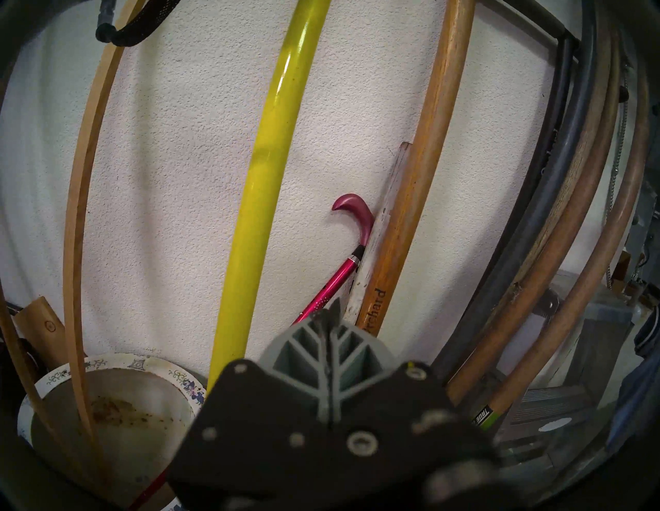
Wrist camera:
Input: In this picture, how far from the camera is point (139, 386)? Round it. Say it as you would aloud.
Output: Forty-five centimetres
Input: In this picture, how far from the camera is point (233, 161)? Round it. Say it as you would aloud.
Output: Thirty-three centimetres
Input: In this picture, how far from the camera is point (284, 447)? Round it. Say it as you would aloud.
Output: Five centimetres
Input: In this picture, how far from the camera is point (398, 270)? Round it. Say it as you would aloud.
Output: Thirty-one centimetres
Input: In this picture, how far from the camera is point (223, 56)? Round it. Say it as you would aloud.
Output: Twenty-eight centimetres
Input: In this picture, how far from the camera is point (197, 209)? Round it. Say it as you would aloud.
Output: Thirty-five centimetres
